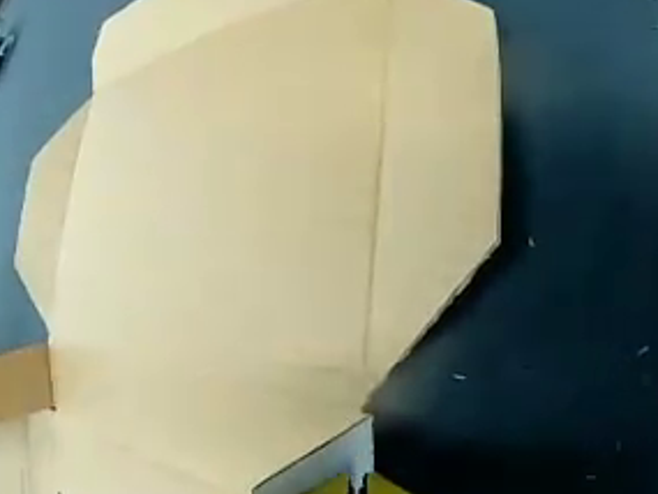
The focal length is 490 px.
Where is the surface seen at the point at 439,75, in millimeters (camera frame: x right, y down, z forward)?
(30, -48, 127)

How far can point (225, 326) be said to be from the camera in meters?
0.156

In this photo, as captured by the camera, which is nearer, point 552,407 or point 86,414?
point 552,407

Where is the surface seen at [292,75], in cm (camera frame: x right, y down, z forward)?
(-1.3, -5.9, 15.9)

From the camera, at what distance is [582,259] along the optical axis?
9.9 centimetres

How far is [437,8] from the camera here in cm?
13.1

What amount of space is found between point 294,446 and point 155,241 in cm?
9.9

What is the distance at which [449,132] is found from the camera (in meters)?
0.122

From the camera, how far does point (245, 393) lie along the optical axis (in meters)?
0.146

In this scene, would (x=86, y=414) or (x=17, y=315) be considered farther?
(x=17, y=315)

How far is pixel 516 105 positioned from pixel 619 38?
3.5 centimetres

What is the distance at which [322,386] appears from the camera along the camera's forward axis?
0.428 feet

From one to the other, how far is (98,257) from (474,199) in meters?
0.173

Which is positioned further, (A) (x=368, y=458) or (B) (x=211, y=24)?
(B) (x=211, y=24)

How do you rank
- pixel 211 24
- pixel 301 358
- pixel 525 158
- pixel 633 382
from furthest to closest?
pixel 211 24
pixel 301 358
pixel 525 158
pixel 633 382

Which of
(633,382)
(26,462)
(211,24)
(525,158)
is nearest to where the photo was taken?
(633,382)

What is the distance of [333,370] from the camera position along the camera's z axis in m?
0.129

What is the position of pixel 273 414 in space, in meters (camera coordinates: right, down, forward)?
(-0.017, 0.050, 0.139)

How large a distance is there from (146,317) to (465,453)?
0.131 meters

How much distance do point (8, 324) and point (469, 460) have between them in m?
0.309

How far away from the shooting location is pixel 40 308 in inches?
9.33

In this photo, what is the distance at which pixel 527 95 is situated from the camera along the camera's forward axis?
11.3cm

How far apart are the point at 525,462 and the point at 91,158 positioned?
0.238 metres
